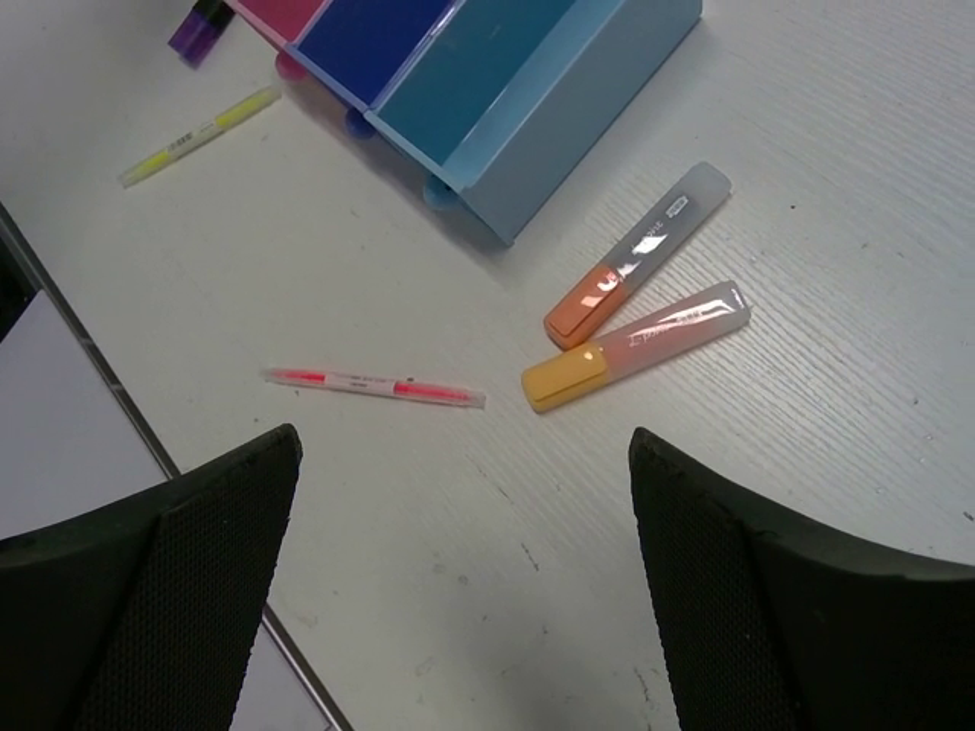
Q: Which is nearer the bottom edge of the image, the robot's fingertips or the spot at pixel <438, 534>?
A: the spot at pixel <438, 534>
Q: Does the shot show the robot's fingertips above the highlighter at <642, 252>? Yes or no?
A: no
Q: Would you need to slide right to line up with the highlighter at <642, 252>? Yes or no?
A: yes
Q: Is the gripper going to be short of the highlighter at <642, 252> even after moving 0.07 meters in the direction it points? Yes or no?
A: yes
